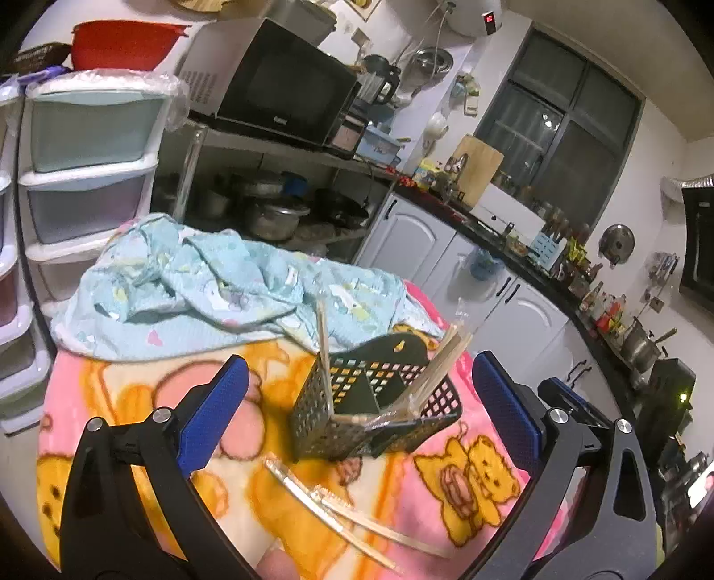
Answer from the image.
What's the z-distance of pixel (x=125, y=264) from the camera? 0.321 m
Compute the depth of pixel (x=386, y=164) in camera coordinates. 1.375 m
Which is nearer to the camera, would you say: pixel (x=393, y=138) or pixel (x=326, y=66)? Pixel (x=326, y=66)
